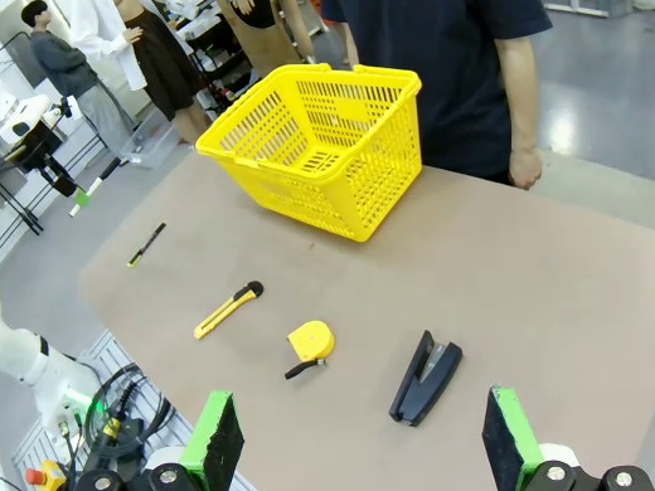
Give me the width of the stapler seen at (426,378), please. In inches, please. I'd estimate 2.0 inches.
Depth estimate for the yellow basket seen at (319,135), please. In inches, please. Estimated at 36.7 inches.
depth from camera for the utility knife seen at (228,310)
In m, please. 0.749 meters, roughly.
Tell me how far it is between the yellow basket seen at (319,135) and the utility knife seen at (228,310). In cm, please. Straight line: 41.5 centimeters.
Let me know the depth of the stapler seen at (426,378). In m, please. The camera is 0.536 meters from the stapler seen at (426,378).
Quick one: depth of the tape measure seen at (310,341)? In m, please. About 0.638 meters from the camera.
